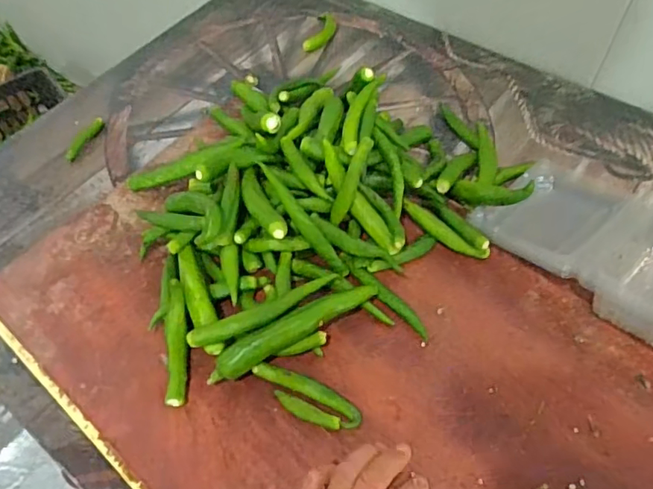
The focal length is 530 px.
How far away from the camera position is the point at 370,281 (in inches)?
20.42

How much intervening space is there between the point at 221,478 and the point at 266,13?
2.223ft

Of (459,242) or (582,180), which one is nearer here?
(459,242)

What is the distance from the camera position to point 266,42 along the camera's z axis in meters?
0.783

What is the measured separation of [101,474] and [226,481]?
111 mm

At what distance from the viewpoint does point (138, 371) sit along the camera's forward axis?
0.491 meters

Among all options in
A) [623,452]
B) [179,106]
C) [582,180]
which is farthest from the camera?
[179,106]

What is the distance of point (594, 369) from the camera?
1.541 ft

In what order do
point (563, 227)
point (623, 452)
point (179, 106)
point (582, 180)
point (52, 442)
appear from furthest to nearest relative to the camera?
1. point (179, 106)
2. point (582, 180)
3. point (563, 227)
4. point (52, 442)
5. point (623, 452)

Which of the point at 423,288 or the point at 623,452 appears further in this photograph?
the point at 423,288

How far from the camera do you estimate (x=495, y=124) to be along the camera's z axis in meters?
0.661

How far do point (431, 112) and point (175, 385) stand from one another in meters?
0.445

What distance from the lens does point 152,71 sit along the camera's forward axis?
0.766 m

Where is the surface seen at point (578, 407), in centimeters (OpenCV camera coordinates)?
(21.4, 13.8, 45.4)

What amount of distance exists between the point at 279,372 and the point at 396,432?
0.112 m

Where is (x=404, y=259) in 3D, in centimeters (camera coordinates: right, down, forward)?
(7.8, 1.5, 53.6)

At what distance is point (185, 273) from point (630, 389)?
409mm

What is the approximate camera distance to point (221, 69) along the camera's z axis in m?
0.755

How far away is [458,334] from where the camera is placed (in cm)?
49.4

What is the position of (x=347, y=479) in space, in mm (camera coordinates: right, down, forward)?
(15, 171, 389)

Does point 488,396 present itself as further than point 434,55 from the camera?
No

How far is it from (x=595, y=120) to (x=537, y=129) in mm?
75

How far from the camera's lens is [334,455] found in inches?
17.17
